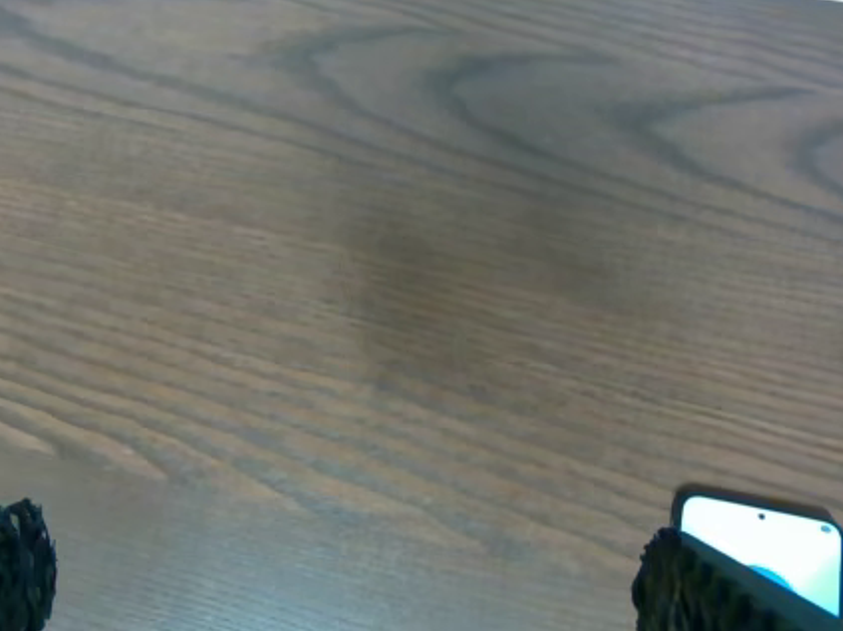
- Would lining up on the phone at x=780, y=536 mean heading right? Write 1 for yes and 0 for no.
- 1
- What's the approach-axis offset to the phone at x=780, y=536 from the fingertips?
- The phone at x=780, y=536: 156 millimetres.
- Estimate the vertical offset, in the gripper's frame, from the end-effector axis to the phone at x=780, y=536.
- It's 140 millimetres down in the gripper's frame.
